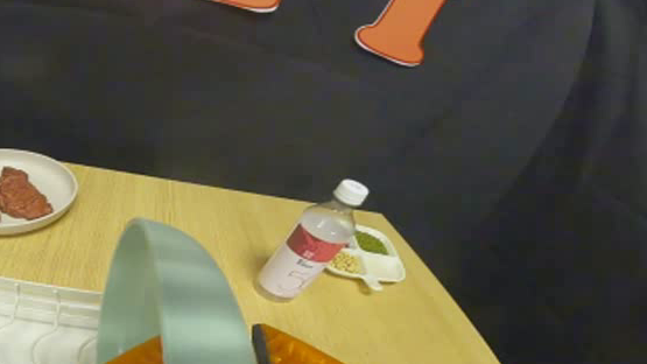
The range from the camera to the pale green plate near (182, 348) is 81 mm.
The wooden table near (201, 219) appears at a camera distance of 507 mm.
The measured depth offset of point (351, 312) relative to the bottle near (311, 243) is 94 mm.
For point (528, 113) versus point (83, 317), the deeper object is point (528, 113).
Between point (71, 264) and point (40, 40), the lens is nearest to point (71, 264).
